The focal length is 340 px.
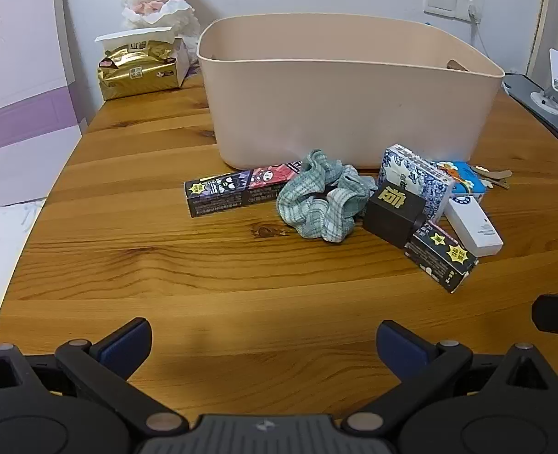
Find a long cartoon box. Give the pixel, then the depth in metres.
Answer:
(242, 190), 0.287 metres

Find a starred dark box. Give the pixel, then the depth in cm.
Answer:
(441, 257), 23.3 cm

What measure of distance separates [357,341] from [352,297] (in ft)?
0.11

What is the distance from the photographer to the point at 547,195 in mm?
320

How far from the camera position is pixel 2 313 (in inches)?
8.80

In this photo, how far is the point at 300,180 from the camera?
26.6cm

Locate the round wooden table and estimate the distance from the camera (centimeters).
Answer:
(172, 261), 26.3 centimeters

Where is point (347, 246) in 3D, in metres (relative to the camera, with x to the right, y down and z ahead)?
(0.055, 0.015, 0.272)

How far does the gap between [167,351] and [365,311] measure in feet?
0.46

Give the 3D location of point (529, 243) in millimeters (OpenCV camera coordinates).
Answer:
(244, 13, 268)

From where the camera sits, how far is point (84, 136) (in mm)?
418

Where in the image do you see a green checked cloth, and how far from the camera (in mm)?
[321, 201], 264 mm

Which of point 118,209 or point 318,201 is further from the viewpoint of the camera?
point 118,209

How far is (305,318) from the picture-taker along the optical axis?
0.748 ft

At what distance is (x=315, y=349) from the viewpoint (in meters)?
0.21

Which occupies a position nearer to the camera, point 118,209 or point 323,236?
point 323,236

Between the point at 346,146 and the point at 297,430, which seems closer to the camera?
the point at 297,430

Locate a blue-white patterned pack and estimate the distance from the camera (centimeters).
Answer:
(413, 178), 27.0 centimeters

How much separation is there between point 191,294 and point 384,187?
0.569ft

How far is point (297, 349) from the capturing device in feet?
0.70

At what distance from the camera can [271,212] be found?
299mm

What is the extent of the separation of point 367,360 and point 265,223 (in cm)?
14.1

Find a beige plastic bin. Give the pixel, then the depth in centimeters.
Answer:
(347, 96), 26.1 centimeters
